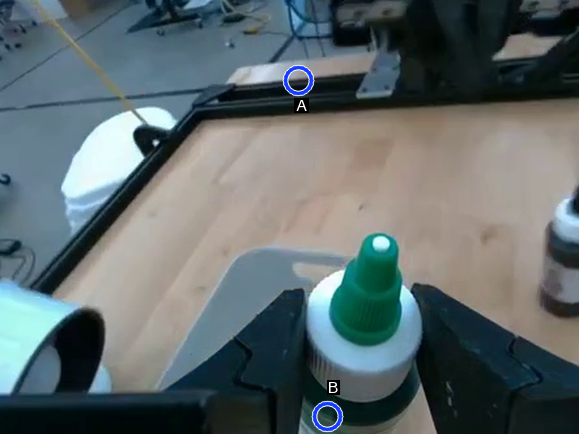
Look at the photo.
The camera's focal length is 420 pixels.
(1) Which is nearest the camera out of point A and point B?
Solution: Weighing point A against point B for camera distance, the nearer is point B.
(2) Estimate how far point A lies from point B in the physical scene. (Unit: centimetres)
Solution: Point A lies at a distance from point B of about 64.7 centimeters.
